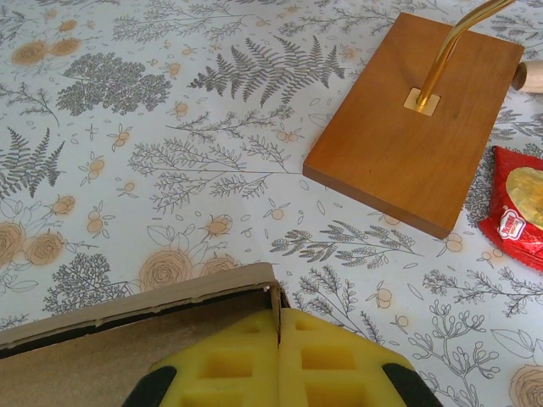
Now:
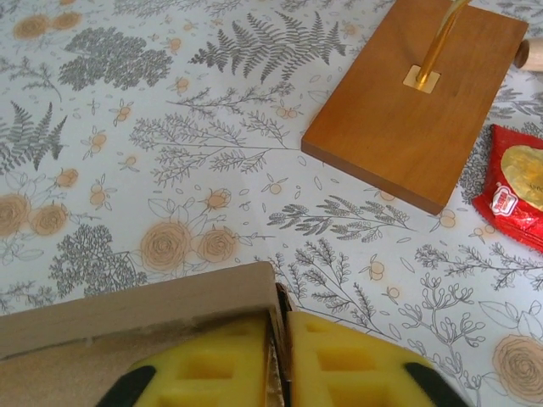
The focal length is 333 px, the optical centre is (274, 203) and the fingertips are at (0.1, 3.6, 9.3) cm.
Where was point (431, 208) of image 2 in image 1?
[437, 232]
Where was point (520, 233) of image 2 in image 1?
[529, 257]
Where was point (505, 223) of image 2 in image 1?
[513, 247]
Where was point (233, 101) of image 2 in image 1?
[233, 125]
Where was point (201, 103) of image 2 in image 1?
[201, 128]
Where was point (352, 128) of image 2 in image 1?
[354, 151]
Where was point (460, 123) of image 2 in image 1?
[462, 145]
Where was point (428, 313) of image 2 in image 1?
[439, 342]
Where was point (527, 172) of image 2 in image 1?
[533, 194]
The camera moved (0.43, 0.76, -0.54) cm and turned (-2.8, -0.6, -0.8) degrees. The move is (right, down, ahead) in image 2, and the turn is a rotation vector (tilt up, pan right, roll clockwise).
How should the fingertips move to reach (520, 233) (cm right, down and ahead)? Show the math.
In image 1: (529, 257)
Lens distortion: small
With the camera's turn undone = (529, 257) rotated by (2.8, 0.6, 0.8) degrees = (532, 244)
Disparity in x = 532 - 520 = 12 px
Pixels from centre = 532 - 274 = 258 px
Depth = (focal length * move right - pixels from centre * move ahead) / disparity = (333 * 0.43 - 258 * (-0.54)) / 12 = (143.19 - (-139.32)) / 12 = 282.51 / 12 = 23.5 cm
Right of the camera ~ 17.7 cm
Down from the camera ~ 2.2 cm
Offset = (right, down, depth) - fingertips = (17.7, 2.2, 23.5) - (0.1, 3.6, 9.3) = (17.6, -1.4, 14.2) cm
Between the fingers? no
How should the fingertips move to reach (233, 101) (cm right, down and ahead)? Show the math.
In image 1: (233, 125)
Lens distortion: small
With the camera's turn undone = (233, 125) rotated by (2.8, 0.6, 0.8) degrees = (237, 107)
Disparity in y = 107 - 101 = 6 px, too small to triangulate
Depth by eye ~ 31.1 cm
Right of the camera = (x - centre x) * depth / focal length = (233 - 274) * 31.1 / 333 = -3.8 cm
Down from the camera = (y - centre y) * depth / focal length = (101 - 203) * 31.1 / 333 = -9.5 cm
Offset = (right, down, depth) - fingertips = (-3.8, -9.5, 31.1) - (0.1, 3.6, 9.3) = (-3.9, -13.1, 21.8) cm
Between the fingers? no
